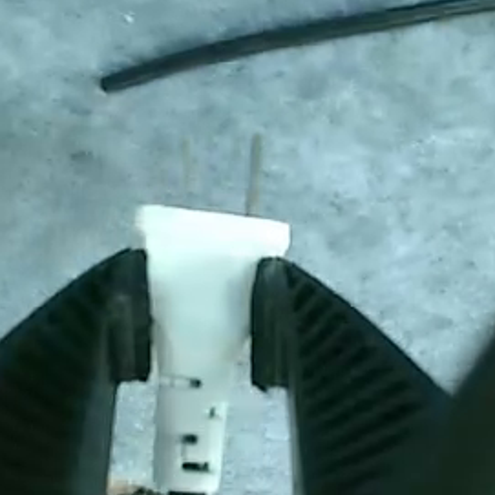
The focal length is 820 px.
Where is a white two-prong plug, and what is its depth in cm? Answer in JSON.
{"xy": [205, 236], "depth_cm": 13.1}
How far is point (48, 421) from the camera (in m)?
0.092
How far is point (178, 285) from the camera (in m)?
0.130
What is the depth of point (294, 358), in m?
0.107
